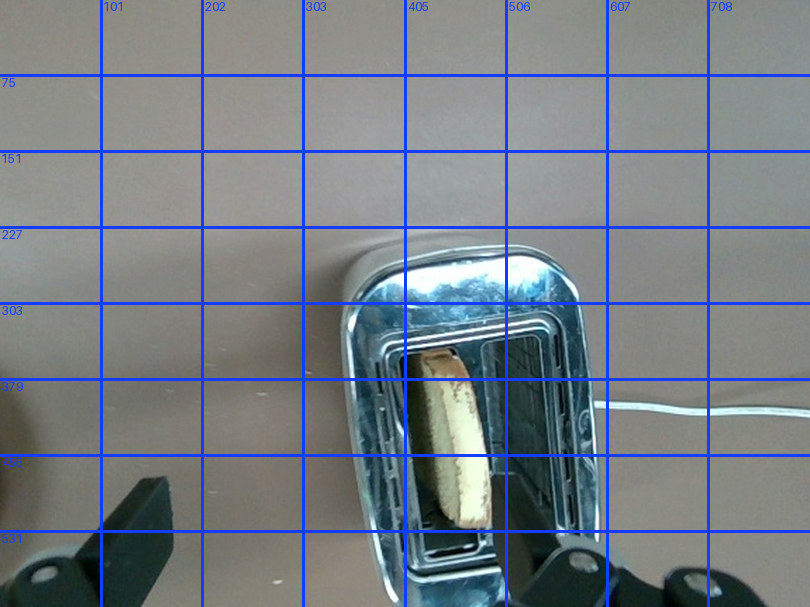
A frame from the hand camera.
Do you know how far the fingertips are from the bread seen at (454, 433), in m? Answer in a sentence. The distance from the fingertips to the bread seen at (454, 433) is 0.173 metres.
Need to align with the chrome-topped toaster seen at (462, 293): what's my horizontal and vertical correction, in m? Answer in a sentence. Centering the claw on the chrome-topped toaster seen at (462, 293) means moving it 0.070 metres to the right and 0.036 metres up.
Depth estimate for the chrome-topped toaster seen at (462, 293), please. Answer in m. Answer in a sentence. The chrome-topped toaster seen at (462, 293) has a depth from the camera of 0.332 metres.
